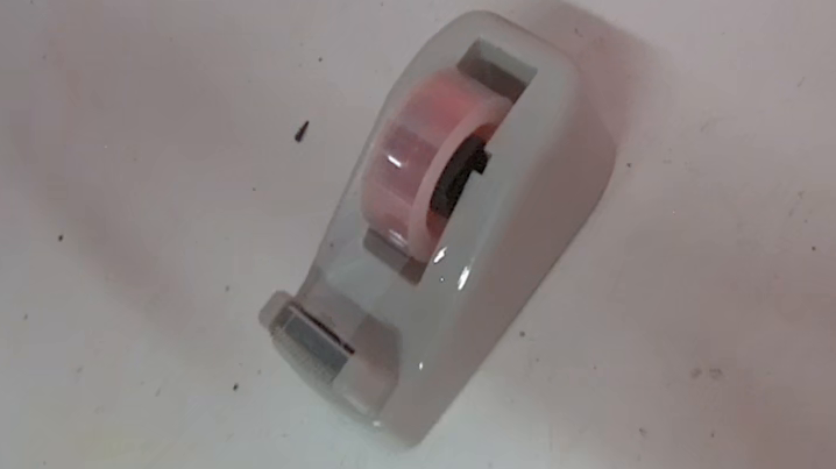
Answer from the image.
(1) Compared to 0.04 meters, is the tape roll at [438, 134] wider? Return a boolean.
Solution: False
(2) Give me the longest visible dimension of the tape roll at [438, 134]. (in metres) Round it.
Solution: 0.05 meters.
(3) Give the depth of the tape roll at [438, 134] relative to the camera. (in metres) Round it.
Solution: 0.21 meters.
